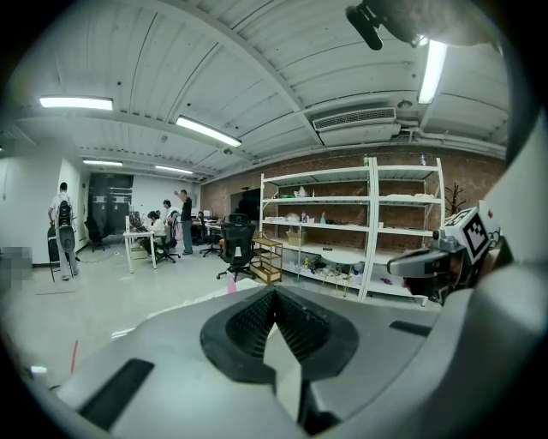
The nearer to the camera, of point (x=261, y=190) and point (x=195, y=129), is point (x=195, y=129).
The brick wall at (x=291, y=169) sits 2.88 m from the camera.
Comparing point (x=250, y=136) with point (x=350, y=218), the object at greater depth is point (x=250, y=136).
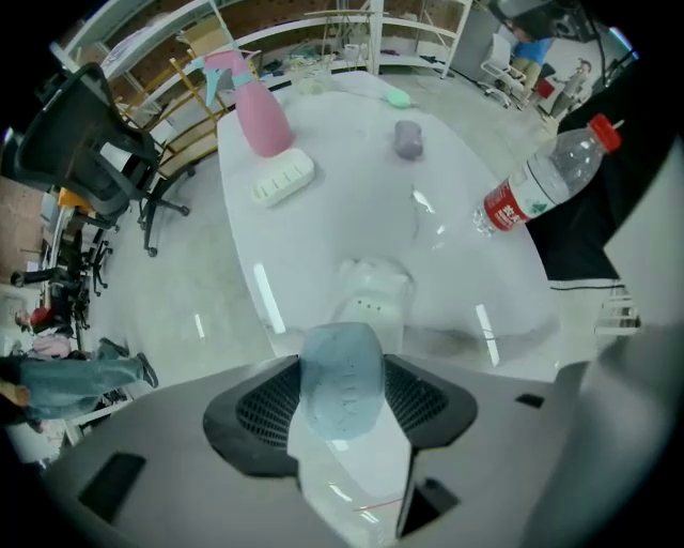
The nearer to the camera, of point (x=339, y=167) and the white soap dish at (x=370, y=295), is the white soap dish at (x=370, y=295).
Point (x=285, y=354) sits 0.20 m from the camera.
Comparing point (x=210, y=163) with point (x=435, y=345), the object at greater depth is point (x=210, y=163).
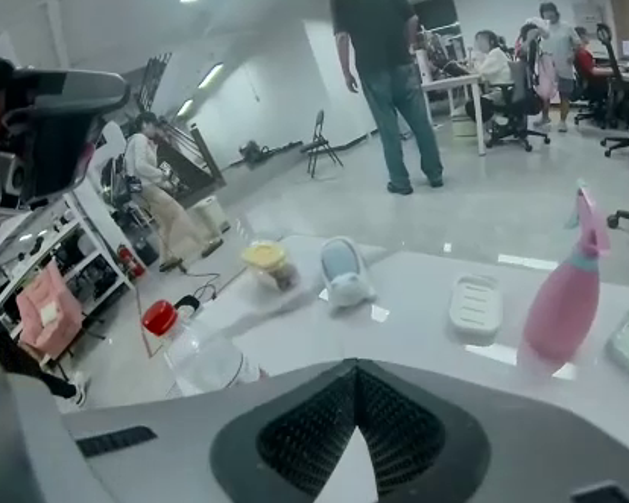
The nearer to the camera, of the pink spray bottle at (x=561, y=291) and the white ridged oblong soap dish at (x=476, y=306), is the pink spray bottle.
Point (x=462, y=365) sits 0.24 m from the camera.
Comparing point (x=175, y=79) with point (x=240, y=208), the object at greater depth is point (x=175, y=79).
